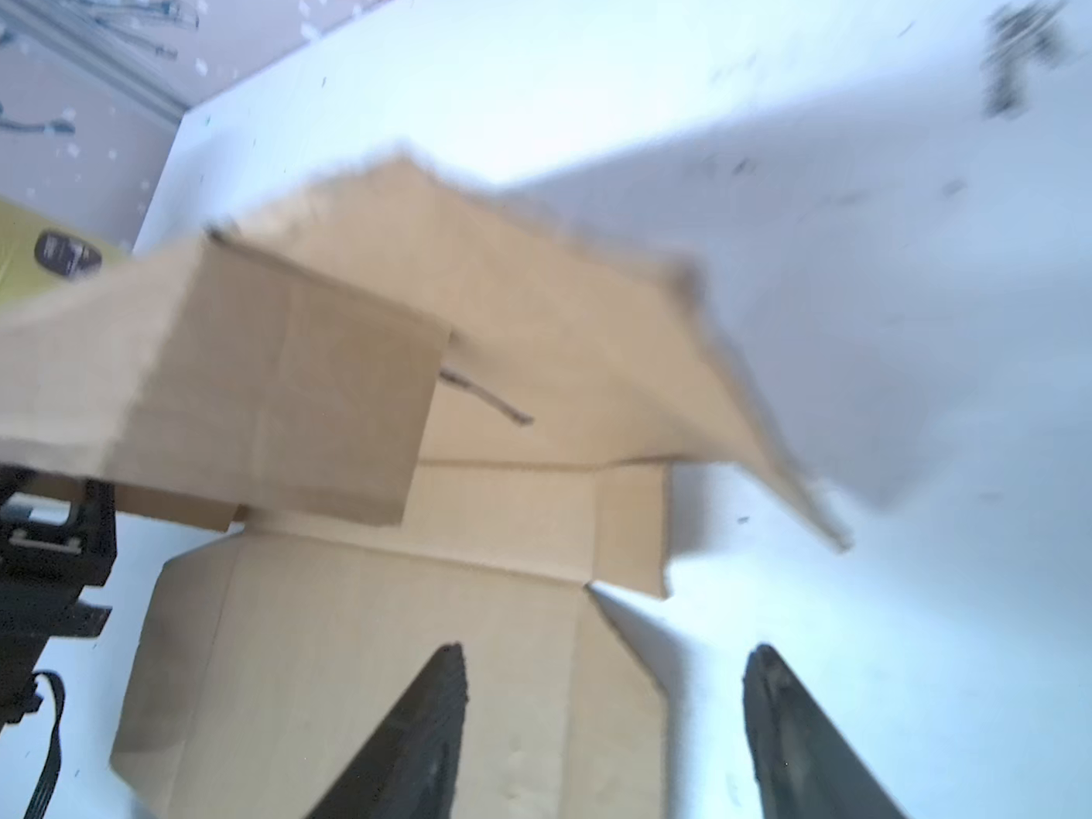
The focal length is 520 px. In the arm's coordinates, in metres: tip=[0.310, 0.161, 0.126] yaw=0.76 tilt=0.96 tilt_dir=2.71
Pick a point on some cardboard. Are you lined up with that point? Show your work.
Cardboard: at (295, 623)
Going straight down, the gripper lands at: (747, 636)
Offset right in the picture ≈ -0.252 m
Offset up in the picture ≈ 0.002 m
Picture right, in the arm's axes = (cos(yaw), sin(yaw)) = (cos(0.76), sin(0.76)) = (0.725, 0.689)
Picture up, in the arm's axes = (-sin(yaw), cos(yaw)) = (-0.689, 0.725)
Move = offset right * picture right + offset up * picture up = -0.252 * (0.725, 0.689) + 0.002 * (-0.689, 0.725) = (-0.184, -0.172) m
New position = tip + move = (0.310, 0.161) + (-0.184, -0.172) = (0.126, -0.011) m
Length of the move = sqrt((-0.184)^2 + (-0.172)^2) = 0.252 m
Lined up (within 0.02 m)? 0.252 >= 0.02, so no
